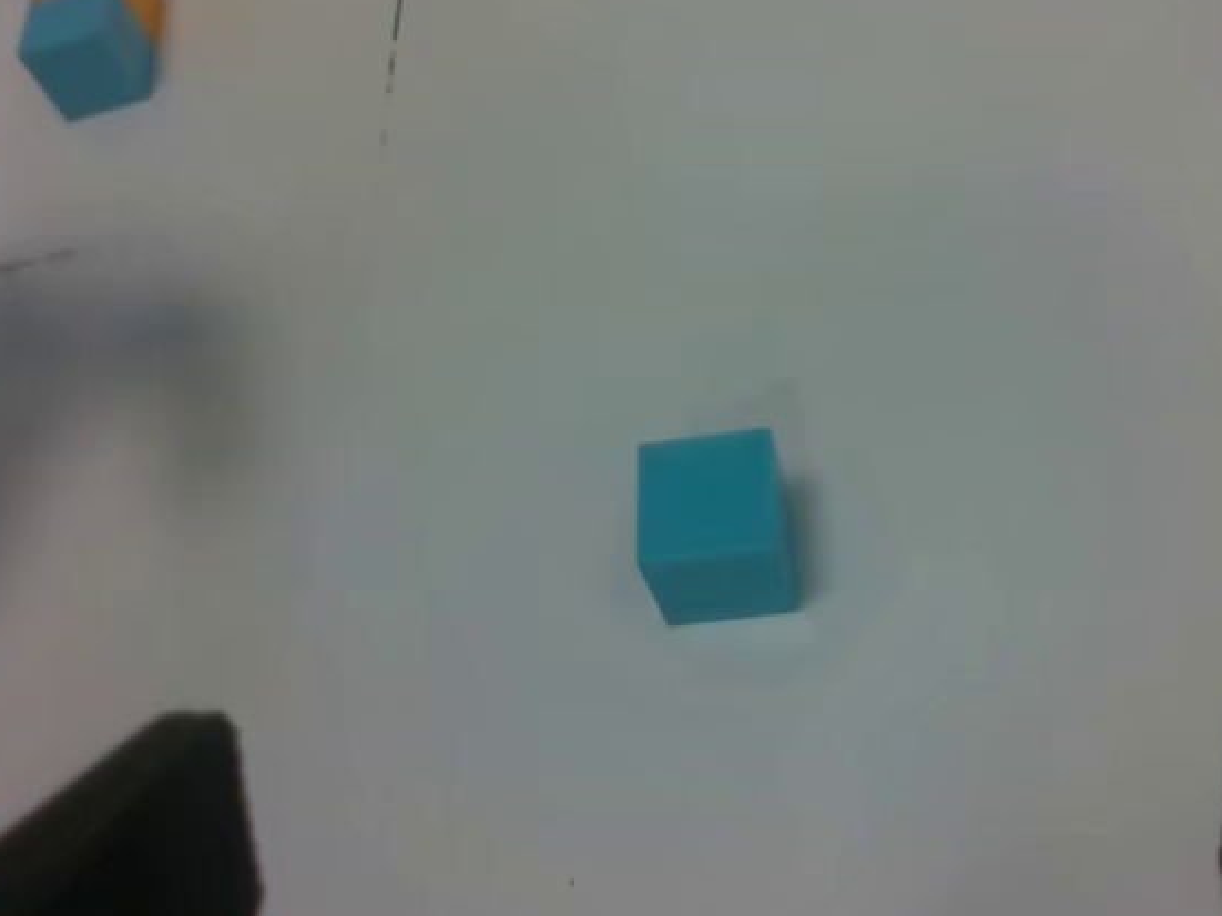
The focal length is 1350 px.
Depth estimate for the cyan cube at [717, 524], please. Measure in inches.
Roughly 14.7 inches
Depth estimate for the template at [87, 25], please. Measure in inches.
Roughly 22.9 inches
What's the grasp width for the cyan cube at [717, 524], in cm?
Roughly 4.2 centimetres
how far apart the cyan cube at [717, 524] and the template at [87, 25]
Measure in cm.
Roughly 39.0 centimetres
